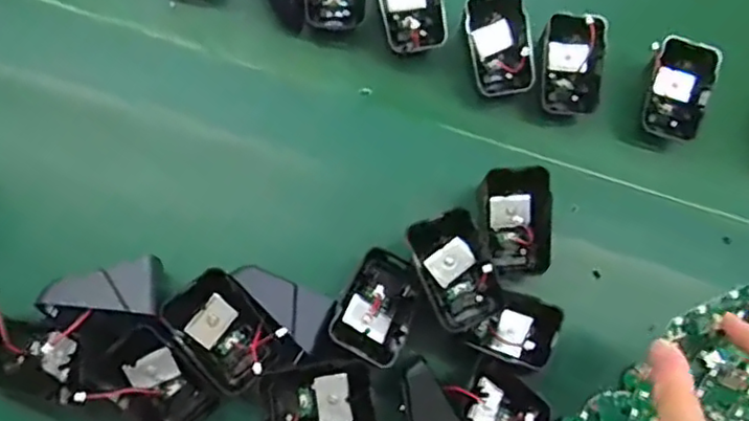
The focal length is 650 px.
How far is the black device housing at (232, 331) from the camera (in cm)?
38.1
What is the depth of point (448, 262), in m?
0.389
